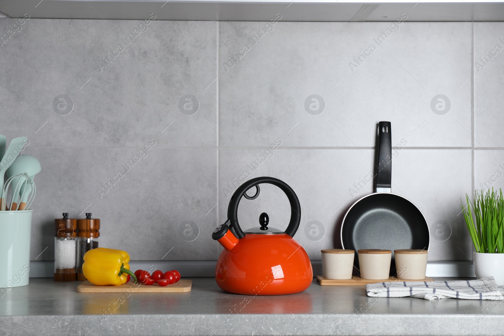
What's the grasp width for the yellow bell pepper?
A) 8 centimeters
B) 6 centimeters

A

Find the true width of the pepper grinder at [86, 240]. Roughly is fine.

5 centimeters.

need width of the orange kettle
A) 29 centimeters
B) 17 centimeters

B

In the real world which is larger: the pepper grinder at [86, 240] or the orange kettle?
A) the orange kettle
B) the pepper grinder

A

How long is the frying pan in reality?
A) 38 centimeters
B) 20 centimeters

A

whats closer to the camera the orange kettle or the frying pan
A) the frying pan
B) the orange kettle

B

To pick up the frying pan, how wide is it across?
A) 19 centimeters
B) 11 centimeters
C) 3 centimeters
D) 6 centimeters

A

